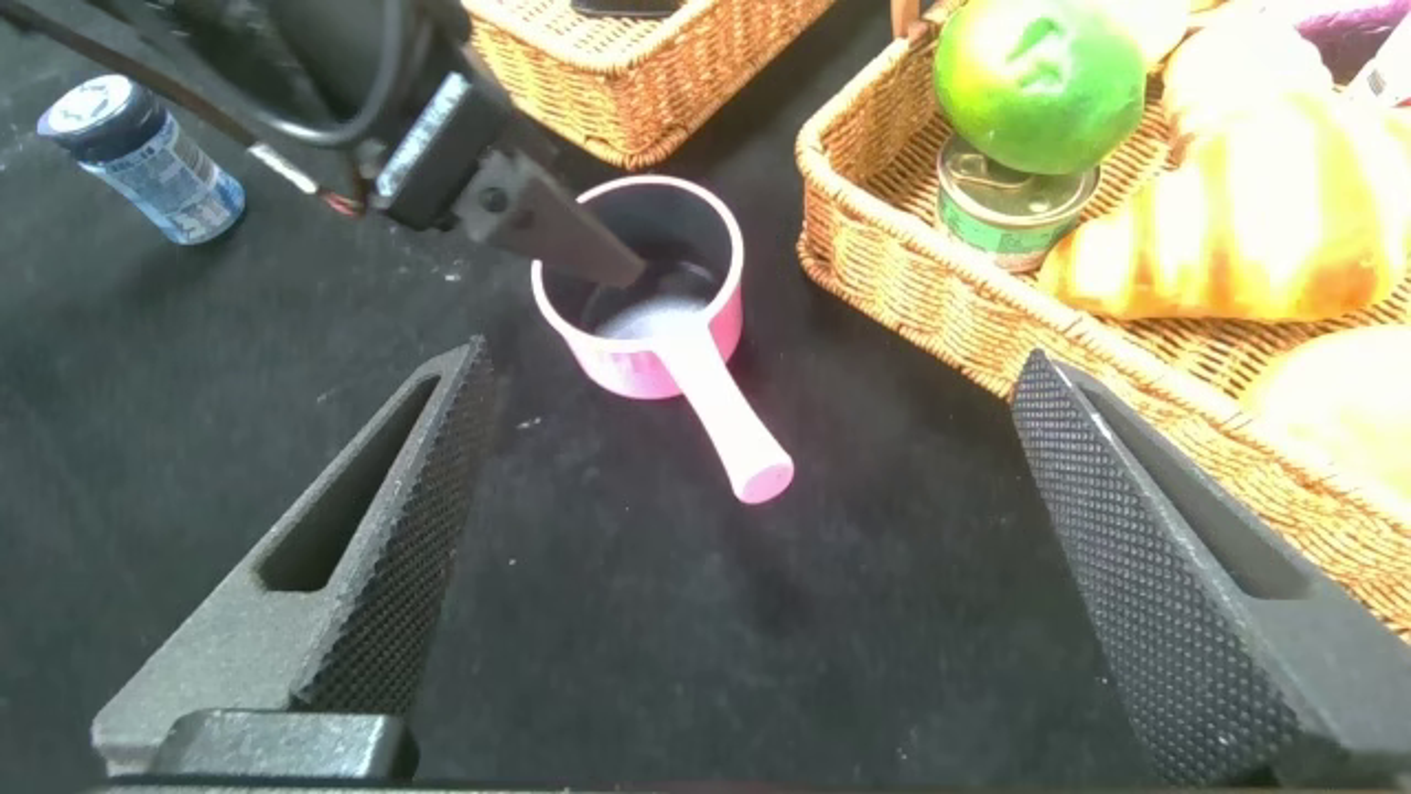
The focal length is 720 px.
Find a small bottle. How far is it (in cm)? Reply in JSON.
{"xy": [111, 122], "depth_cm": 34.2}
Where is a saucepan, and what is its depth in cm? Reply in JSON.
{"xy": [640, 320], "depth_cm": 34.3}
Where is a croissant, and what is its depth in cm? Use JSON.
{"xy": [1262, 232], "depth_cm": 24.8}
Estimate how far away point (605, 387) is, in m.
0.330
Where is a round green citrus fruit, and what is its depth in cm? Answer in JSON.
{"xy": [1041, 69], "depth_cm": 25.2}
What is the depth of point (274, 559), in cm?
8.2
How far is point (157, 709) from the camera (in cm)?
6.7
